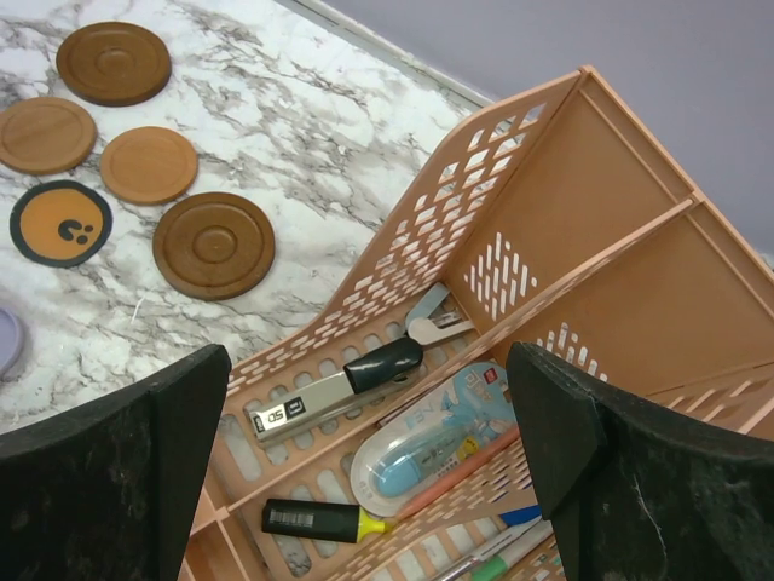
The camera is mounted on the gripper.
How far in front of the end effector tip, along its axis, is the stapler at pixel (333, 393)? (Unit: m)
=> 0.094
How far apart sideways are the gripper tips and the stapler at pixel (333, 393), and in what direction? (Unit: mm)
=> left: 35
